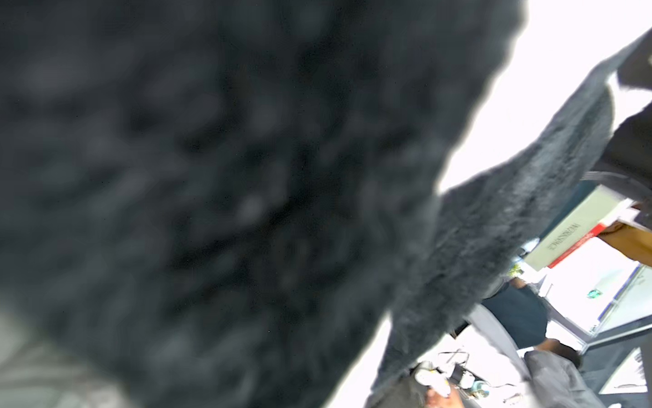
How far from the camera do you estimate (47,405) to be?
0.037 metres

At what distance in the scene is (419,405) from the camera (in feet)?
2.851

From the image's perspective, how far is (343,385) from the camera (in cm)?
6.8

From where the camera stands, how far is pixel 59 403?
0.038m

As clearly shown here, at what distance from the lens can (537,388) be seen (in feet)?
3.628

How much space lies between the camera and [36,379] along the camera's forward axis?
0.033 metres

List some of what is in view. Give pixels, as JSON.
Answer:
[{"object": "pillowcase", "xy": [184, 184]}]

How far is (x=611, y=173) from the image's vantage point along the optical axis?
0.229 m

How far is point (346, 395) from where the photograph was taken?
7.0cm
